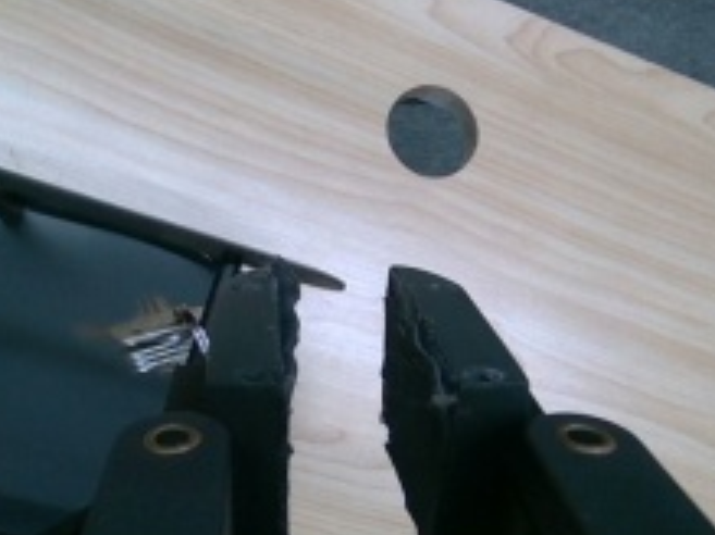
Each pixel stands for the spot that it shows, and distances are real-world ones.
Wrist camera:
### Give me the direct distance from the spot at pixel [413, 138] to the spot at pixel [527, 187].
I'd say 6.6 centimeters.

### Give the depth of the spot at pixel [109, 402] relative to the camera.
I'd say 31.6 centimeters.

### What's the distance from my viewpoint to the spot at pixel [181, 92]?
34.8 centimeters from the camera.

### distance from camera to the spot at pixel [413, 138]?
Roughly 37.8 centimeters.

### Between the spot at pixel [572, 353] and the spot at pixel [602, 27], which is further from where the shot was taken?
My answer is the spot at pixel [602, 27].

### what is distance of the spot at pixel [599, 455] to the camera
Depth: 7.2 centimeters.

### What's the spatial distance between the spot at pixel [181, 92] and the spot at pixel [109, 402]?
approx 15.5 centimeters

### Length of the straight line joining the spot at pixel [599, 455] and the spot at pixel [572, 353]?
32.2 centimeters

